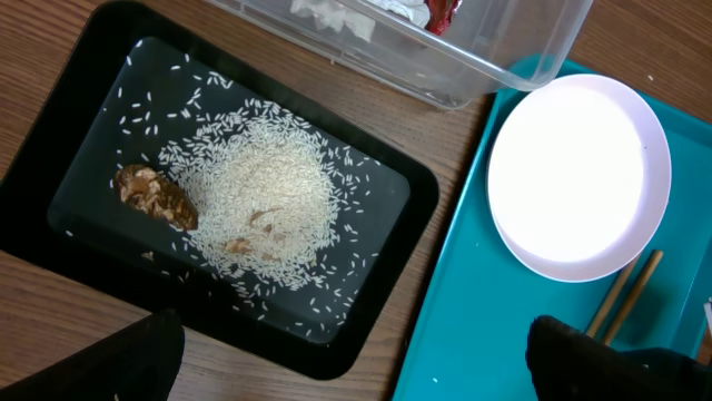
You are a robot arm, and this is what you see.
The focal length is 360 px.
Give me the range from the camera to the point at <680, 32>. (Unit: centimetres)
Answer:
35.4 centimetres
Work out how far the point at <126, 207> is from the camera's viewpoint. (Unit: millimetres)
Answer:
277 millimetres
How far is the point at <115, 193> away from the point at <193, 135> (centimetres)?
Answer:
7.4 centimetres
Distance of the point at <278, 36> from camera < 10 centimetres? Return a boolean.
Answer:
false
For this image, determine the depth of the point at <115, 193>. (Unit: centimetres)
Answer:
27.5 centimetres
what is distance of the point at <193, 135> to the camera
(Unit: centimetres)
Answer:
28.0 centimetres
